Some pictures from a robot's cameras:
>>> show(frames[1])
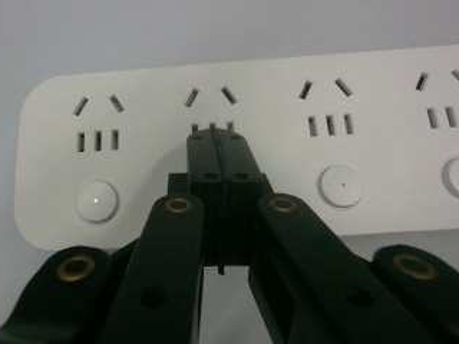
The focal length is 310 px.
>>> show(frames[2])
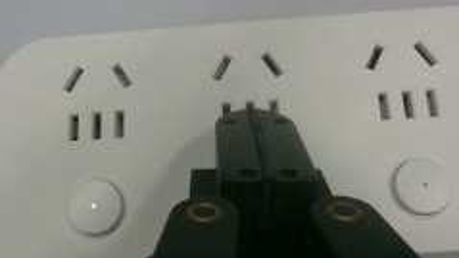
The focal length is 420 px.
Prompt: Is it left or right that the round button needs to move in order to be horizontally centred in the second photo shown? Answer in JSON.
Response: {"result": "right"}

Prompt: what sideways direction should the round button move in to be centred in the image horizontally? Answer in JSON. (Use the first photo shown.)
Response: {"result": "right"}

